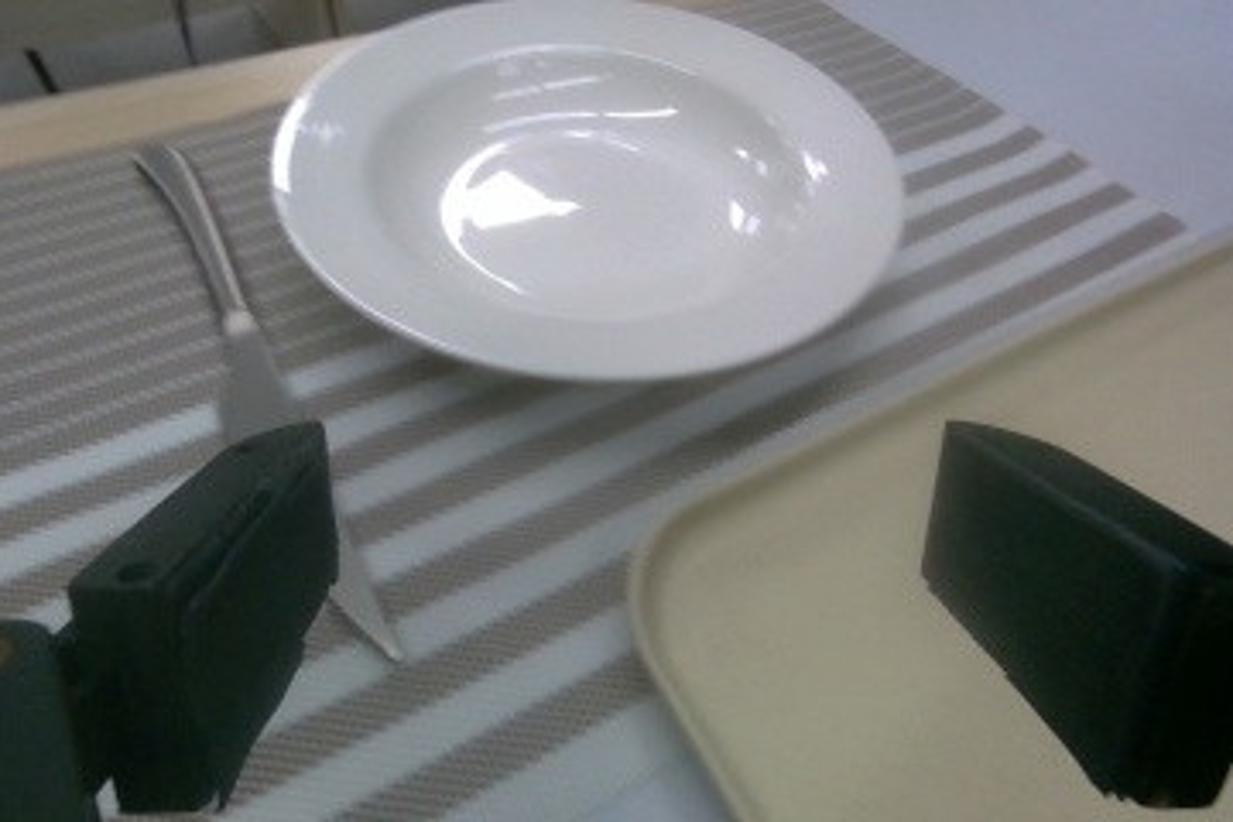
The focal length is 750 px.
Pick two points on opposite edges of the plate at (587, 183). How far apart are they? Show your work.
Physical size ≈ 20.3 cm
Edges: (272, 190), (902, 190)
Apparent size = 902 − 272 = 630 px
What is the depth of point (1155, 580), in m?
0.064
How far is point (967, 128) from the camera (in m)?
0.328
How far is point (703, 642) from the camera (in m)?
0.183
